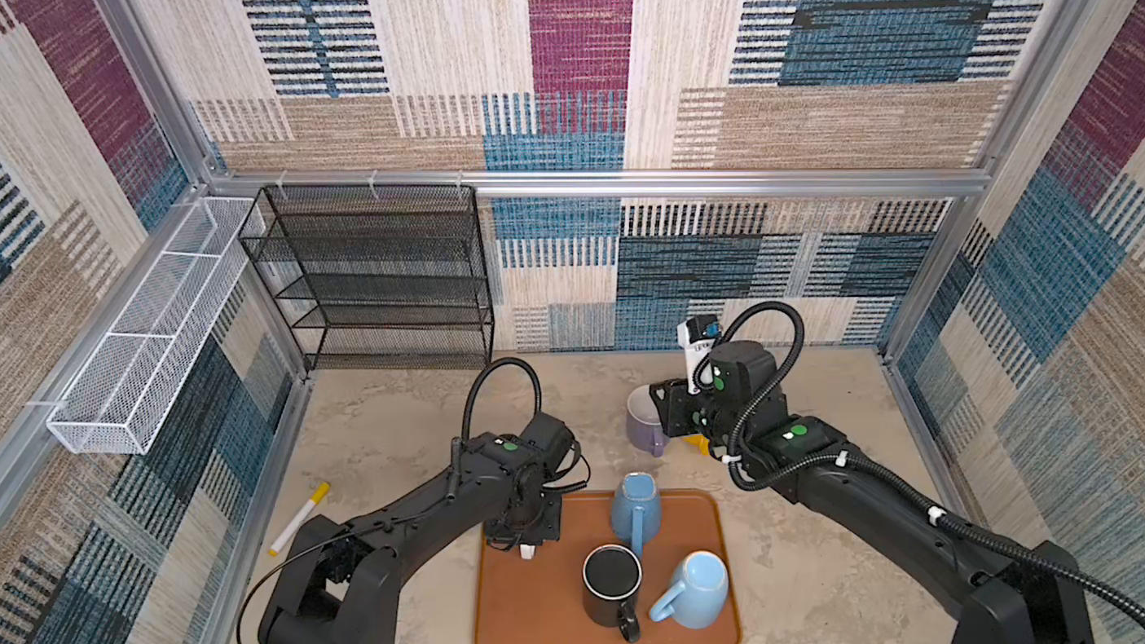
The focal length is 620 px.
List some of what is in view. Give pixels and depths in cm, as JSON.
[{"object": "black mesh shelf rack", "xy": [308, 244], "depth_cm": 106.7}]
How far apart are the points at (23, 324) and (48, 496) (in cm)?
18.6
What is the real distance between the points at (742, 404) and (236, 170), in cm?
83.8
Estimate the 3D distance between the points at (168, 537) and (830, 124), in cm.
113.0
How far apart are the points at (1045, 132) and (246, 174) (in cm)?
115.9
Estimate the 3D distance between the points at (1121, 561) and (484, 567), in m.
0.83
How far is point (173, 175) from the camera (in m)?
0.90
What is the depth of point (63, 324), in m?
0.70
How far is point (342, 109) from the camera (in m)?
0.88
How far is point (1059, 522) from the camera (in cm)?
85.3
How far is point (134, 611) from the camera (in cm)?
80.3
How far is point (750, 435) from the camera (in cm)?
65.0
